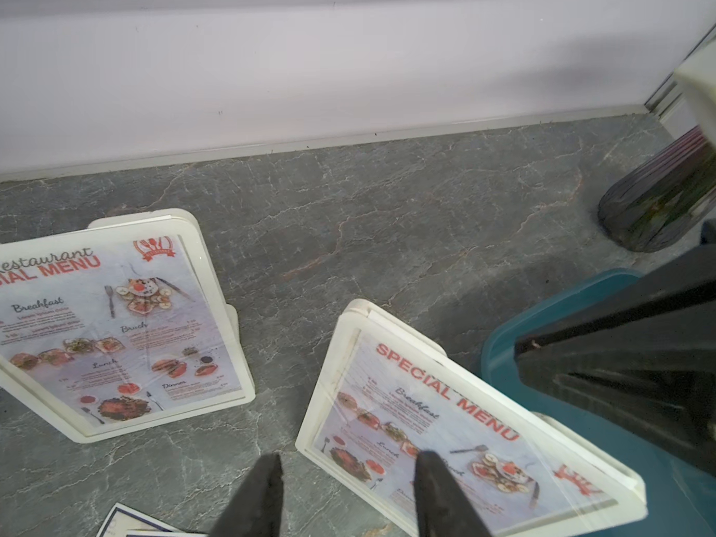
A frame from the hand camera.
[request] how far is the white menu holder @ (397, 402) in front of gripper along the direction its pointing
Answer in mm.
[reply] Approx. 92 mm.
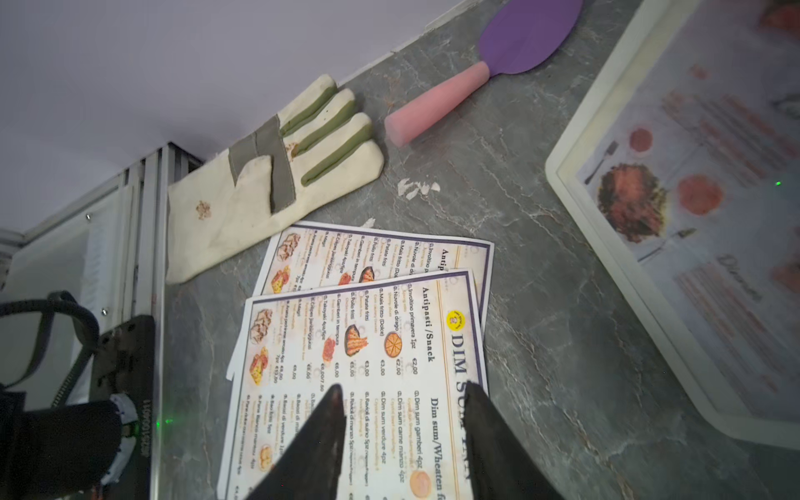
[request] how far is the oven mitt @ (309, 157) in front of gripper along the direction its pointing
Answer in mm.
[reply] Approx. 217 mm.
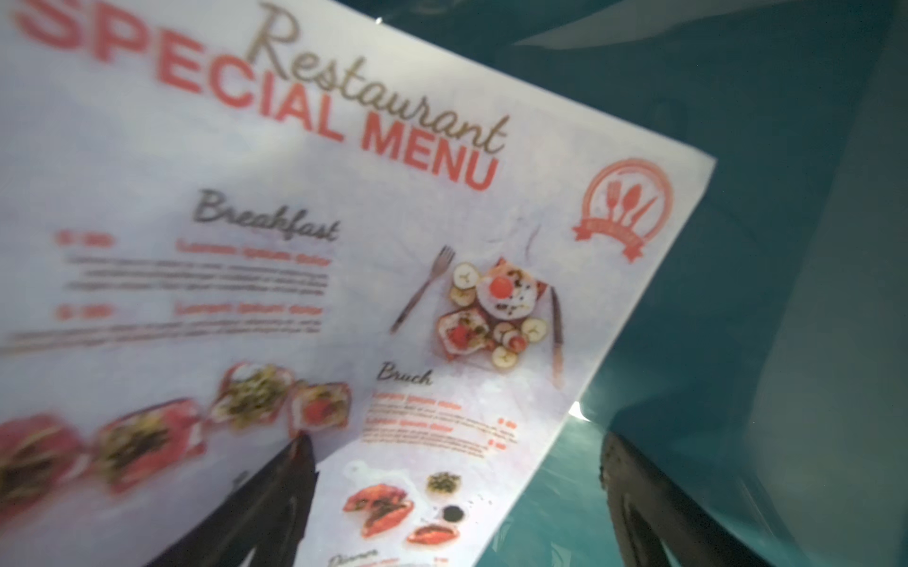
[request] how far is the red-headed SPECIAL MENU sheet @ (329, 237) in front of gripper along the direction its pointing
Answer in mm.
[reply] Approx. 16 mm.
